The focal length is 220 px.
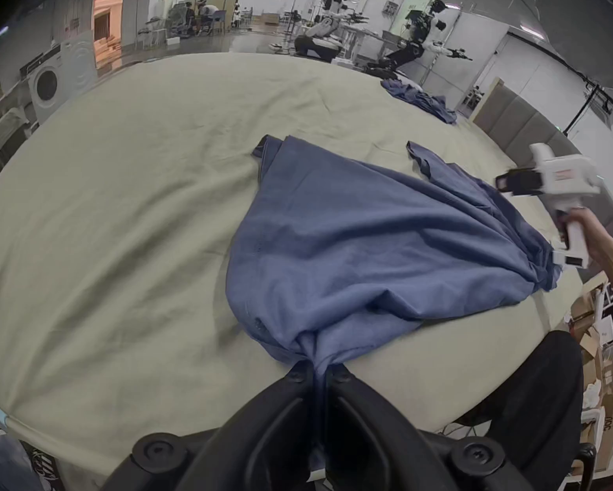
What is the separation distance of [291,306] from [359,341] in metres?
0.049

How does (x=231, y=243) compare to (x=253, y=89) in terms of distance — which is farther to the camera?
(x=253, y=89)

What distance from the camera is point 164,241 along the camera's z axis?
165 mm

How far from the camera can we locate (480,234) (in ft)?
0.763

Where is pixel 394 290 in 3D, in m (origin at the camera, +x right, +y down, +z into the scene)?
(0.063, 0.032, 0.150)

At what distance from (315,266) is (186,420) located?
139mm

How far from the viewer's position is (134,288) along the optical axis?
0.448ft

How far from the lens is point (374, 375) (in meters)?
0.141

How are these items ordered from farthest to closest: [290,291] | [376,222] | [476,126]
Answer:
[476,126] → [376,222] → [290,291]

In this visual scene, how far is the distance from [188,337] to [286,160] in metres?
0.187

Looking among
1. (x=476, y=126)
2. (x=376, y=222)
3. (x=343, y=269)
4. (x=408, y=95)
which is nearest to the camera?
(x=343, y=269)

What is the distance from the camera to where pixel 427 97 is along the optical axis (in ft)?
2.188

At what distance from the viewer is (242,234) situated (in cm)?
16.2

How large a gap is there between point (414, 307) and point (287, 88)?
502mm

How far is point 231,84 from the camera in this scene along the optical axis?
395 mm

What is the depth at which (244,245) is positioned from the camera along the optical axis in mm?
156

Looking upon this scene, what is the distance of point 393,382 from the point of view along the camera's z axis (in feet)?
0.461

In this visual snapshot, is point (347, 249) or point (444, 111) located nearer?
point (347, 249)

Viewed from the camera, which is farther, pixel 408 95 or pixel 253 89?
pixel 408 95

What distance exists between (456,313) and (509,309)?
10.0 centimetres

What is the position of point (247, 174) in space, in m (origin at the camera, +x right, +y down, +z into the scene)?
(-0.063, -0.076, 0.227)

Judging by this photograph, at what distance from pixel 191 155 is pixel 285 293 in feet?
0.689

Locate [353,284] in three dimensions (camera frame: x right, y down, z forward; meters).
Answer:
(0.033, 0.027, 0.152)
